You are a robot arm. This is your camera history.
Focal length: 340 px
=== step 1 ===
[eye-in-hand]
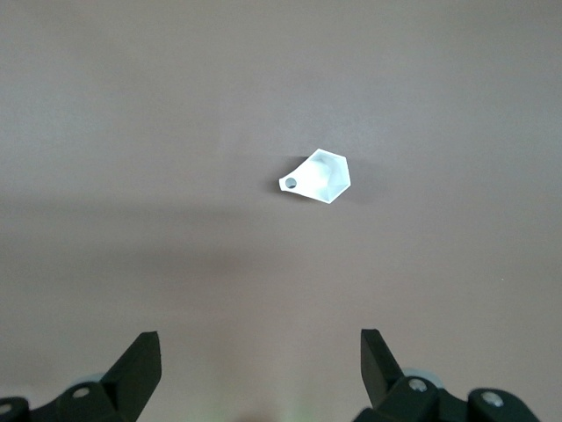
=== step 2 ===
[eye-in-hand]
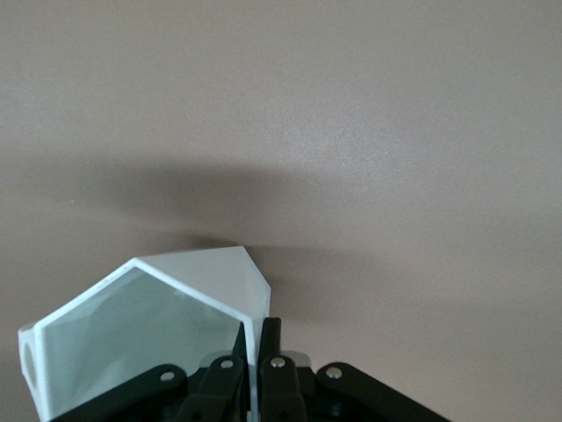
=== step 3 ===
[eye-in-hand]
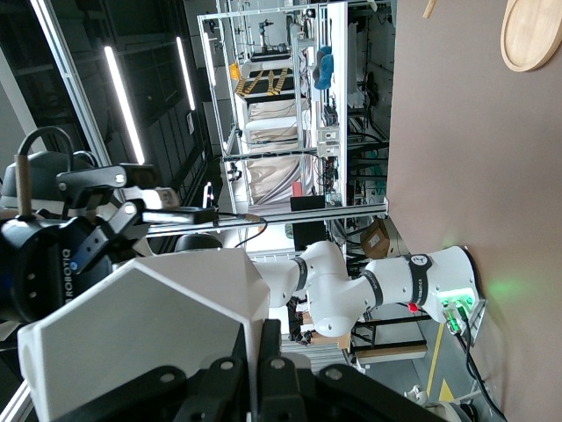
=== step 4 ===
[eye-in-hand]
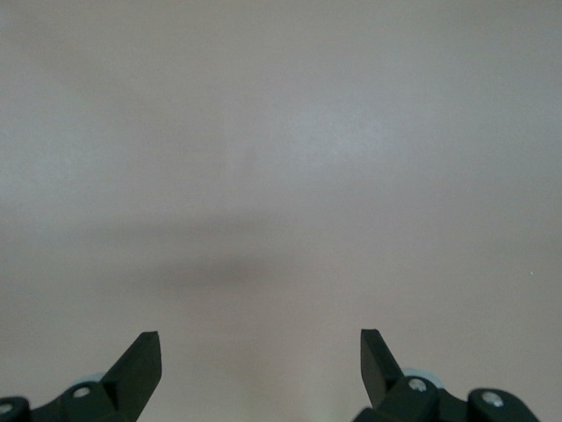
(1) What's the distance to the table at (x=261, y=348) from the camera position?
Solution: approx. 66.6 cm
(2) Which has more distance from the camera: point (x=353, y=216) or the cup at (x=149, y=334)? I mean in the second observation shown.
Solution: point (x=353, y=216)
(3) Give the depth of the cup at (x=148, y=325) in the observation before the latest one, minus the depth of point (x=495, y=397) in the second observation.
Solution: -7.4 cm
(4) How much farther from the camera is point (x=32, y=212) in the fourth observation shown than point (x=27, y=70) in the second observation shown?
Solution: 42.7 cm
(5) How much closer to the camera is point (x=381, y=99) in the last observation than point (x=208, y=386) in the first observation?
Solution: 10.2 cm
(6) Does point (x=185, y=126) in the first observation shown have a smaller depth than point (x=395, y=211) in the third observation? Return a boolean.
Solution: true
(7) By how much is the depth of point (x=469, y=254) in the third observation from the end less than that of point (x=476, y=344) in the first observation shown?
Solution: 46.6 cm
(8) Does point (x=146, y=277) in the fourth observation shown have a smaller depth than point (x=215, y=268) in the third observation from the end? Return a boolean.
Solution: false
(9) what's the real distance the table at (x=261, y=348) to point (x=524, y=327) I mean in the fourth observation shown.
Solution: approx. 51.3 cm
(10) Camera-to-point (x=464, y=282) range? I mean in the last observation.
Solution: approx. 64.1 cm
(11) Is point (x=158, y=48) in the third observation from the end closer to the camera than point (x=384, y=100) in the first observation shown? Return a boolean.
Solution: true
